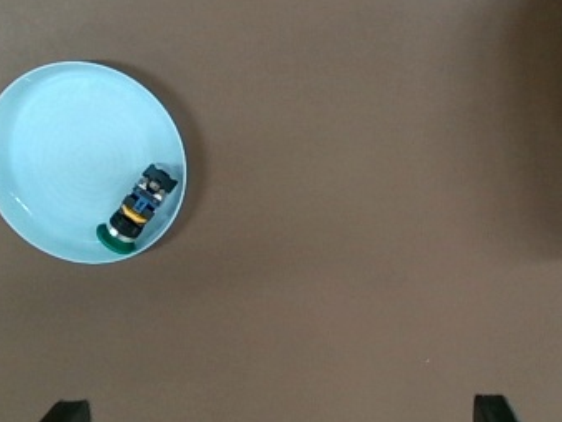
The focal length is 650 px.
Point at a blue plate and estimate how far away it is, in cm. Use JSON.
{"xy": [77, 128], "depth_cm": 58.0}
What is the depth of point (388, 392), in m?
0.63
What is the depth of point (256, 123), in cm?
57.4
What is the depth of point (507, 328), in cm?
61.2
